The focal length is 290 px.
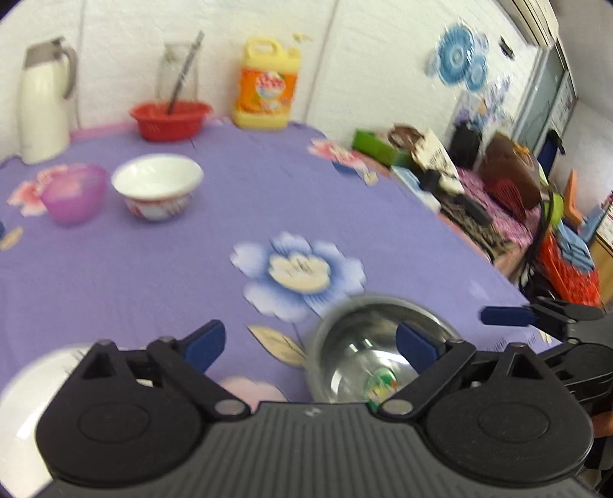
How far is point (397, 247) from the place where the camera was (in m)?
0.385

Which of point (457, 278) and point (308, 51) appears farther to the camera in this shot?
point (308, 51)

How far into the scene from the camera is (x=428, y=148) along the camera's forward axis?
906 mm

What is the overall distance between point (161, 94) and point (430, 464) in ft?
2.068

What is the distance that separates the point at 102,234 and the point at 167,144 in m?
0.294

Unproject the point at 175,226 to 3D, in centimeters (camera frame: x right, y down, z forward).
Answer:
(-16.6, -3.4, 30.8)

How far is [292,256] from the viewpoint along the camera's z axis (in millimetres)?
319

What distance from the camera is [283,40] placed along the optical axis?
0.604 meters

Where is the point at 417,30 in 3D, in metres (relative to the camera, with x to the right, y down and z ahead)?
(0.372, -0.823, 0.757)

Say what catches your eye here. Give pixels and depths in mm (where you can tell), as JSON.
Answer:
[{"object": "pink bowl", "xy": [72, 191]}, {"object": "white patterned bowl", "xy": [157, 186], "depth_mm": 328}, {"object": "steel bowl", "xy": [360, 356]}, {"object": "purple flowered tablecloth", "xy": [191, 268], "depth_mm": 266}]

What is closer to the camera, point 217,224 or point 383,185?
point 217,224

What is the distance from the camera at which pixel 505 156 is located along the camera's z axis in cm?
110.4

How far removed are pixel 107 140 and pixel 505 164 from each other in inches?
58.16

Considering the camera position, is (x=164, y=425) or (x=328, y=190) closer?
(x=164, y=425)

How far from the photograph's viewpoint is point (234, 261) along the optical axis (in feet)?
0.949

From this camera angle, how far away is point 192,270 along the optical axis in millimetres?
264

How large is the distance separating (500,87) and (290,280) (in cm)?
178.3

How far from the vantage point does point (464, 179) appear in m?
1.097
